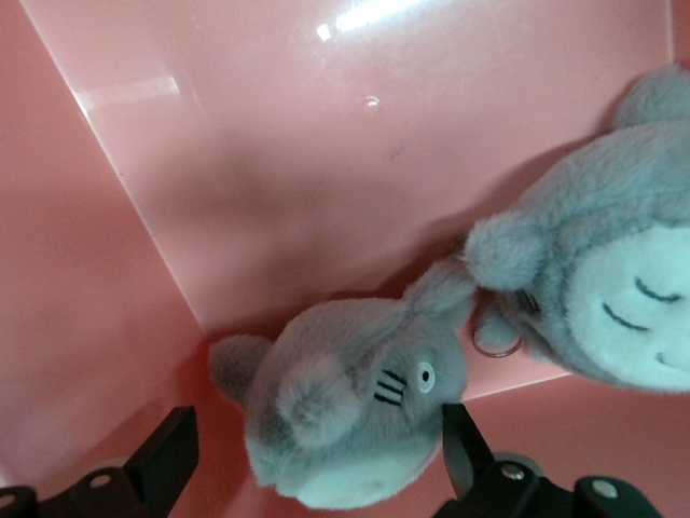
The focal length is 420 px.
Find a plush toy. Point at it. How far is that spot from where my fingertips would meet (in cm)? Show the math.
Where the fingertips would meet: pixel (319, 412), depth ≈ 16.4 cm
Plush toy: pixel (341, 398), depth ≈ 12.1 cm
Ahead = object depth − fingertip depth = 12.1 − 16.4 = -4.3 cm
Right of the fingertips ≈ 0.9 cm
Down from the fingertips ≈ -2.0 cm
Straight-line distance = √(ahead² + right² + down²) = √((-4.3)² + 0.9² + (-2.0)²) = 4.8 cm
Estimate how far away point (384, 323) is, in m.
0.145
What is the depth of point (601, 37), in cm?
14.8
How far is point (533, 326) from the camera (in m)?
0.144
